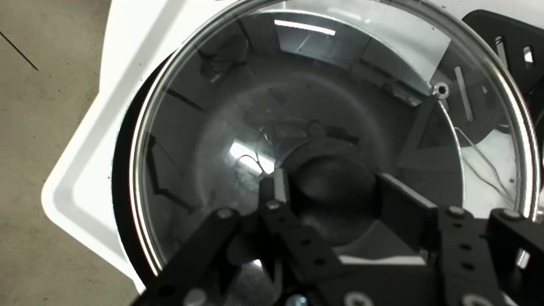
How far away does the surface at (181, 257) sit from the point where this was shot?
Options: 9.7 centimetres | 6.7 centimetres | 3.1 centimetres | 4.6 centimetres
9.7 centimetres
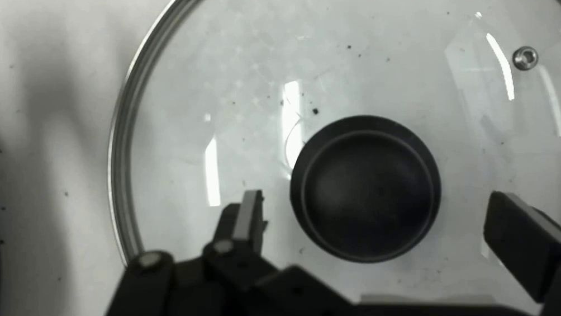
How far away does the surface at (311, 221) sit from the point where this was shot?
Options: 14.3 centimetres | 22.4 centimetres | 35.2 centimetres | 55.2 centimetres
14.3 centimetres
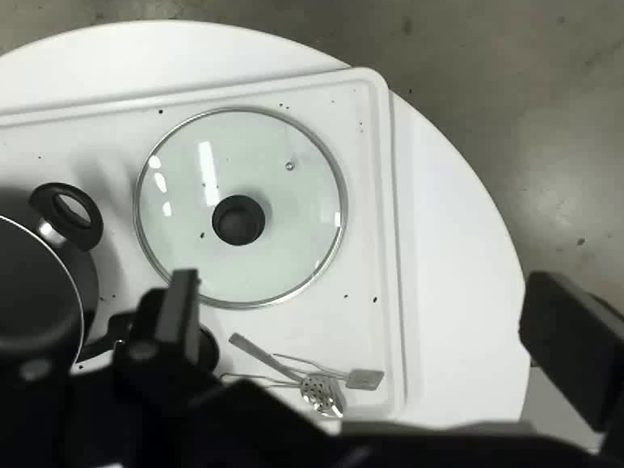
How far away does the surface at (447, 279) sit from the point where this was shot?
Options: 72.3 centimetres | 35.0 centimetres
72.3 centimetres
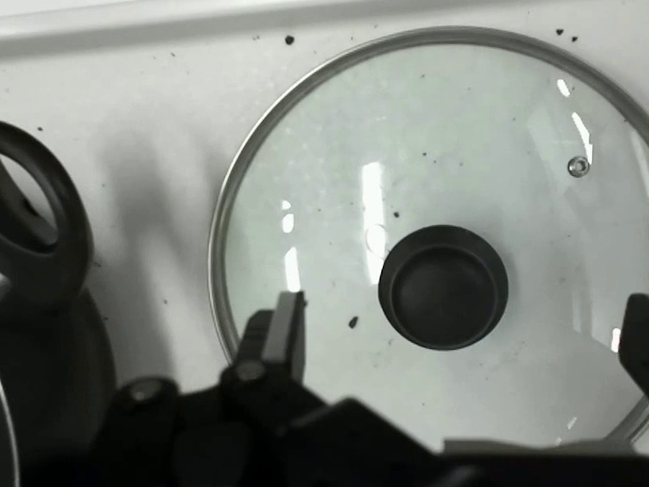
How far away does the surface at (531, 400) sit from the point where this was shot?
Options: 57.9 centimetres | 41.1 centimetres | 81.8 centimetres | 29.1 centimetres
29.1 centimetres
